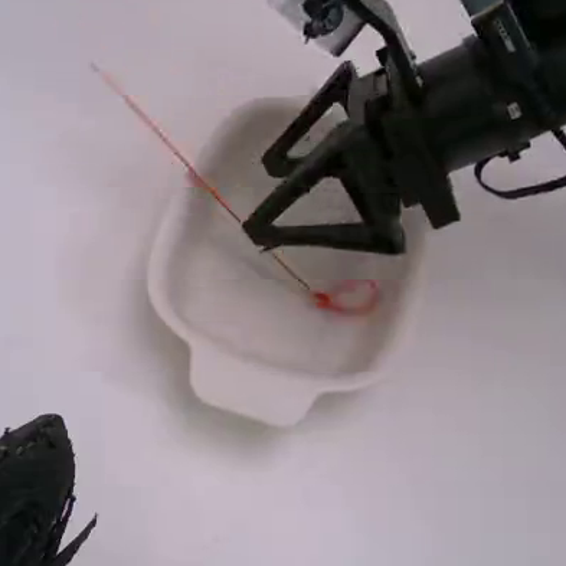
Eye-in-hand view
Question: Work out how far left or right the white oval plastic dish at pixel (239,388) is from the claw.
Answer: Just about 4.9 cm left.

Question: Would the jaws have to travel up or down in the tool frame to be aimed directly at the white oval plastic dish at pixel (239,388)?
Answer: You'd move down.

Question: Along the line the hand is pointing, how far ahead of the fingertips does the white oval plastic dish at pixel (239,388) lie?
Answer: 13.3 cm forward.

